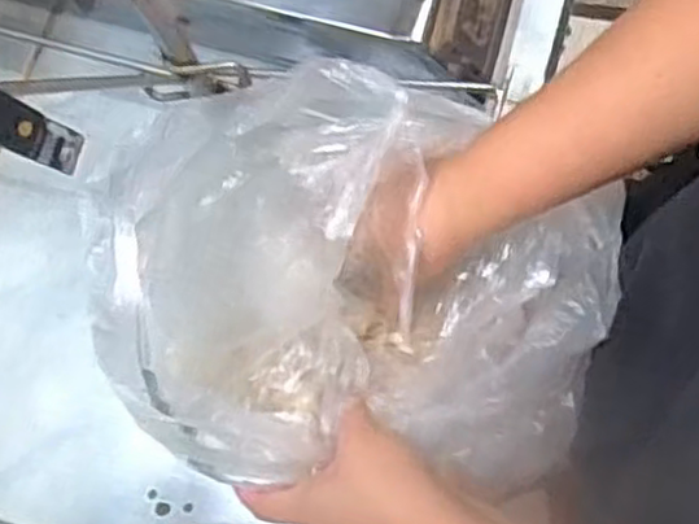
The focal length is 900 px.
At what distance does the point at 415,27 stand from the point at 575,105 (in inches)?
7.55

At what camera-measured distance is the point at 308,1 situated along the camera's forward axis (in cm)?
60.6

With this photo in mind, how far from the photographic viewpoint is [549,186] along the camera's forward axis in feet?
1.47

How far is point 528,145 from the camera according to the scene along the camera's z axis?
447 mm

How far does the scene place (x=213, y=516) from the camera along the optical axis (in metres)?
0.65

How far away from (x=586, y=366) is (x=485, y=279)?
7.9 cm

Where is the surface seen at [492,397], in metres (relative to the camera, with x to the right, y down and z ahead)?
(0.079, 0.075, 0.499)

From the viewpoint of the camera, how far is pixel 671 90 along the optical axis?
39.9cm

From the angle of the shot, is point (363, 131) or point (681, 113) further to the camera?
point (363, 131)

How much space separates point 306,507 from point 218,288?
146 mm

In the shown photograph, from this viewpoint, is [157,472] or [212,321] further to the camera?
[157,472]

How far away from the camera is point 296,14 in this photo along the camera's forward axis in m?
0.61

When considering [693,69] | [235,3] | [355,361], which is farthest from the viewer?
[235,3]

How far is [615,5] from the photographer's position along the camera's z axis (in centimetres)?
149.5

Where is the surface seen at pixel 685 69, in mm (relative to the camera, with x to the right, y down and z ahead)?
(150, -86, 392)

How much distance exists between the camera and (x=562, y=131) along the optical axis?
43.4 centimetres

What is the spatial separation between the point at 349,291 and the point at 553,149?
6.36 inches

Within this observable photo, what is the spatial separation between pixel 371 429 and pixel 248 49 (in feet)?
1.08

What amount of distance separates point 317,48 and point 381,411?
10.78 inches

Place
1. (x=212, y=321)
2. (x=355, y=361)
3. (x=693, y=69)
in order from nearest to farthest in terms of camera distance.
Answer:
1. (x=693, y=69)
2. (x=212, y=321)
3. (x=355, y=361)

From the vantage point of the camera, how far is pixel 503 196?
0.46 meters

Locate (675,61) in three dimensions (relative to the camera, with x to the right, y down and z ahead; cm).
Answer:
(14.6, -9.0, 39.2)

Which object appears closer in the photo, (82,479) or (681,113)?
(681,113)
